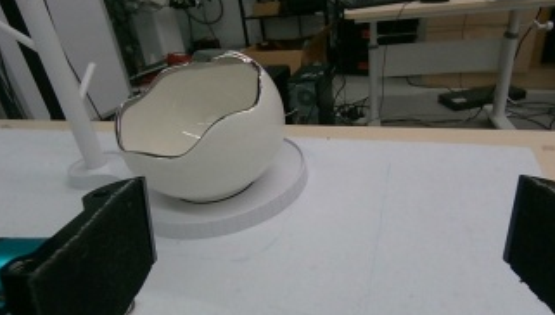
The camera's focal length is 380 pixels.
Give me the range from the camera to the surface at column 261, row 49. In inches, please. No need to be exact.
~113 in
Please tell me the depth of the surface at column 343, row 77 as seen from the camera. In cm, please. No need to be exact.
~280 cm
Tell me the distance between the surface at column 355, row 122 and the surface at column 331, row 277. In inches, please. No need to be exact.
~73 in
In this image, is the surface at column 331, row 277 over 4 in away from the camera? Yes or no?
yes
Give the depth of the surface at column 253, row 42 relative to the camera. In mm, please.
~3279 mm
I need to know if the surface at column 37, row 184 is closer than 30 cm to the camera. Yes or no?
no
